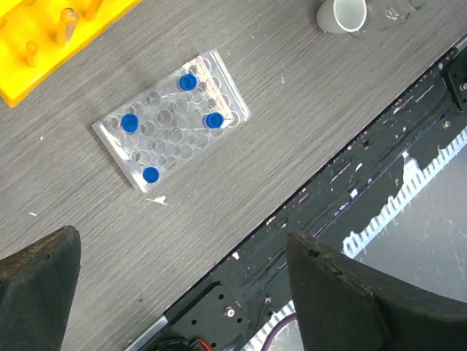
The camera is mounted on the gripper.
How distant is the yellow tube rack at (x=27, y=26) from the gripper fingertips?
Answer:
about 10.1 inches
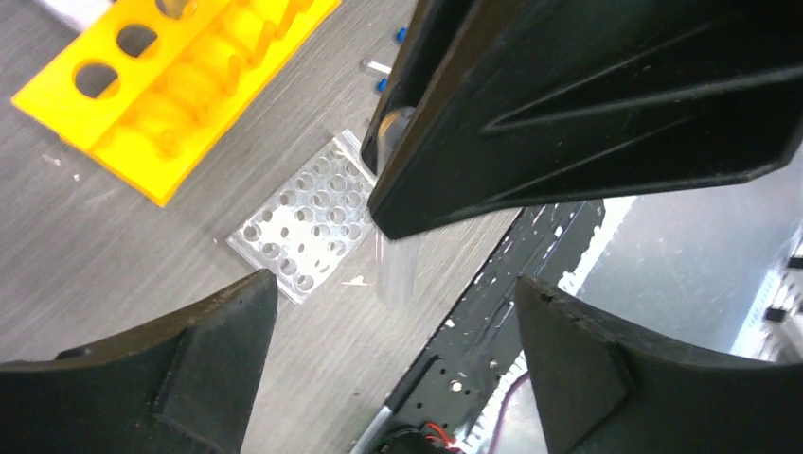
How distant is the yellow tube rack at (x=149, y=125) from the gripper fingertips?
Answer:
about 9.9 inches
